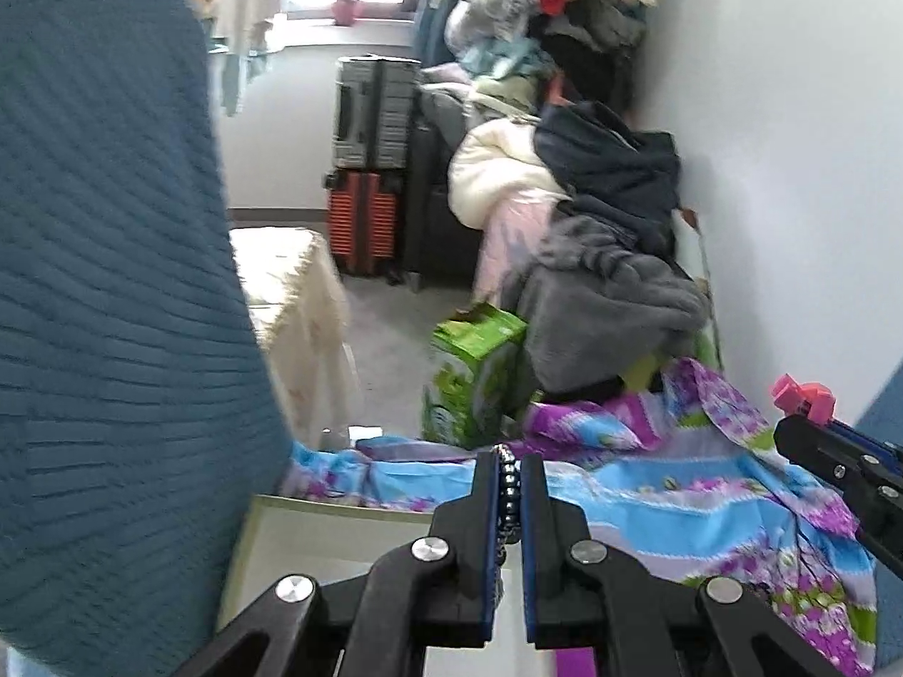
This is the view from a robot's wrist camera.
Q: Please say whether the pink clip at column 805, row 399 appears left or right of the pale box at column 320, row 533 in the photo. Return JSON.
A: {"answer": "right"}
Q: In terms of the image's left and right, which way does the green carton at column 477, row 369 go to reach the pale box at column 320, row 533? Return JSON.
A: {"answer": "left"}
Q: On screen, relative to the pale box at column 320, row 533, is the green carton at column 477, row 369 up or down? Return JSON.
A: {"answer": "up"}
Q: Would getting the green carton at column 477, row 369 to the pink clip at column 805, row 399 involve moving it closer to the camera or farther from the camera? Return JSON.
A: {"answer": "closer"}
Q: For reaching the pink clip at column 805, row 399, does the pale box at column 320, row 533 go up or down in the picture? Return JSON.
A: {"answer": "up"}
